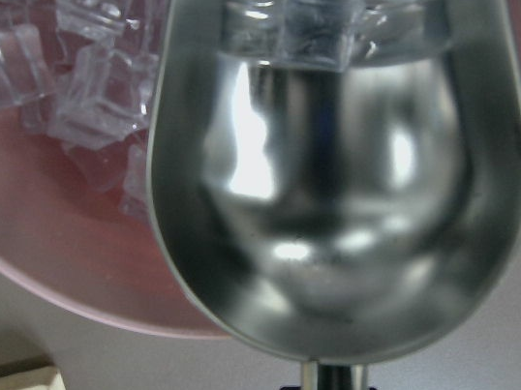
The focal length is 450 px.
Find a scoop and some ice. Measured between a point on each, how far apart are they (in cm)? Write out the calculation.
Scoop: pixel (339, 213), depth ~ 14.1 cm
Ice: pixel (14, 75), depth ~ 14.9 cm
Difference in the image plane ~ 11.7 cm
Depth difference = 14.9 - 14.1 = 0.8 cm
Straight-line distance = sqrt(difference in the image plane**2 + depth difference**2) = sqrt(11.7**2 + 0.8**2) = 11.7 cm
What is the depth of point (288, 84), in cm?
14.4
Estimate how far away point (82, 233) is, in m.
0.16
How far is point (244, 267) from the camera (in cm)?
13.4
